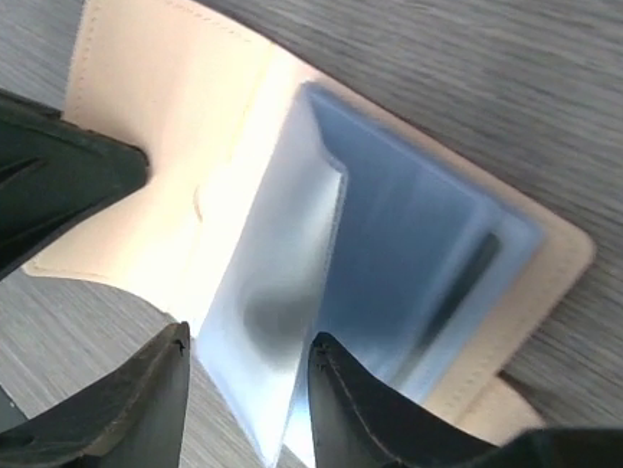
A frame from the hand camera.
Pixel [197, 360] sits 0.21 m from the camera.
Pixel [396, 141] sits 0.14 m from the camera.
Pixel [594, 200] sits 0.13 m from the camera.
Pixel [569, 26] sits 0.13 m from the camera.
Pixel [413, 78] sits 0.15 m from the camera.
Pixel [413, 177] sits 0.14 m from the camera.
